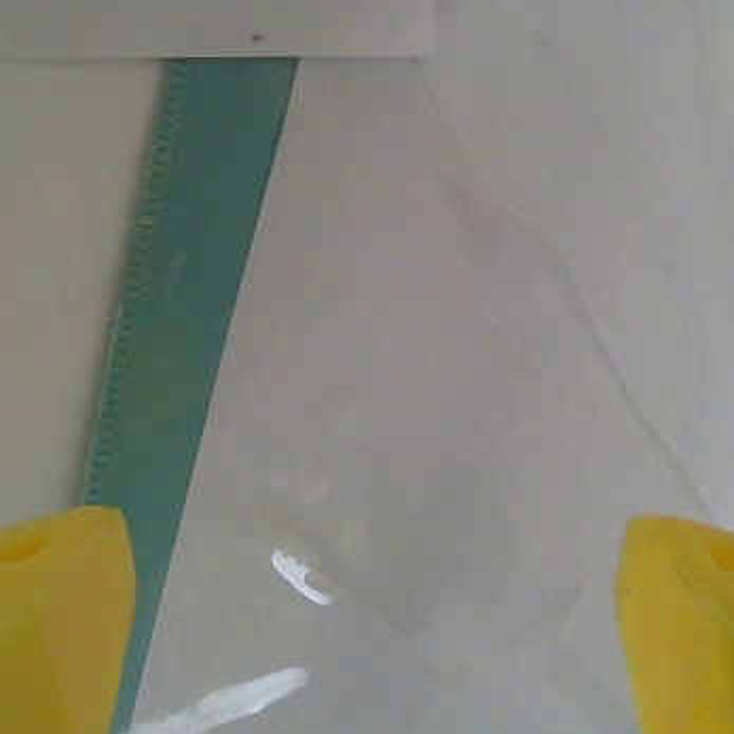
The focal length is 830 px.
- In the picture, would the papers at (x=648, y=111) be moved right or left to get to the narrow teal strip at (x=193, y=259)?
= left
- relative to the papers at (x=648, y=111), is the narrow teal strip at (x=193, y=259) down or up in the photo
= down
